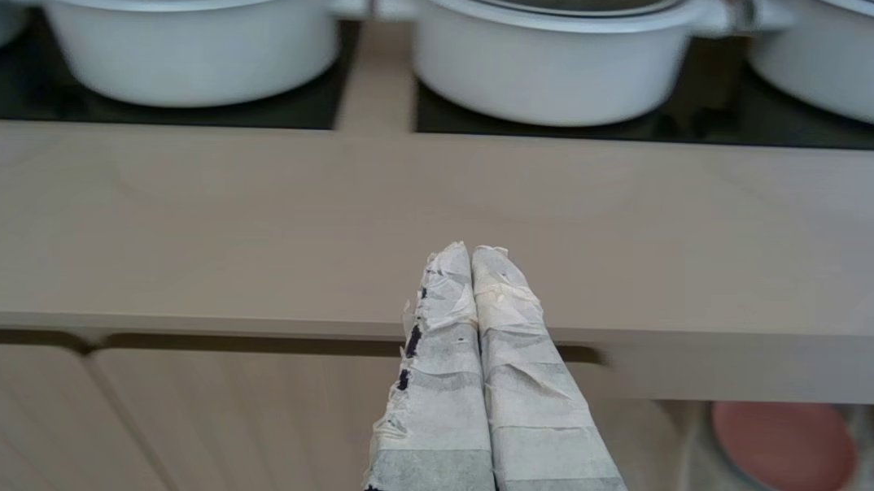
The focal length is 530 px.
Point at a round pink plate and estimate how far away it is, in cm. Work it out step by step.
Location: (784, 441)
Edges: (723, 449), (856, 452)
Apparent size = sqrt((856 - 723)^2 + (452 - 449)^2) = 133 px
Real size: about 18.6 cm
Distance = focal length * real size / apparent size = 530 * 18.6 / 133 = 74.1 cm
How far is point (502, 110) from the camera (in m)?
0.57
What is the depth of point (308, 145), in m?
0.54
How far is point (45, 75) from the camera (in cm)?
62.0
